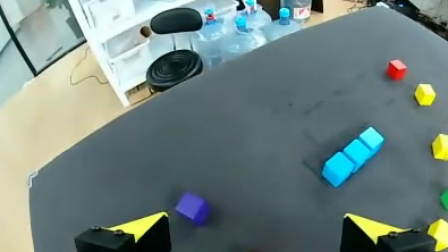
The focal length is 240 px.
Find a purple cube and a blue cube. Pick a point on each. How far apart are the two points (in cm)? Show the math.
Purple cube: at (192, 207), depth ≈ 27.8 cm
Blue cube: at (338, 169), depth ≈ 29.5 cm
Offset across the image ≈ 19.2 cm
Depth offset = 29.5 − 27.8 = 1.7 cm
Total distance = √(offset across the image² + depth offset²) = √(19.2² + 1.7²) = 19.3 cm
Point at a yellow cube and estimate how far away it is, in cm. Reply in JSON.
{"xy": [423, 93], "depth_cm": 37.4}
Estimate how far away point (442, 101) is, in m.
0.39
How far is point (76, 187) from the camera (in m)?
0.33
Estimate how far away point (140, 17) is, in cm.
115.9
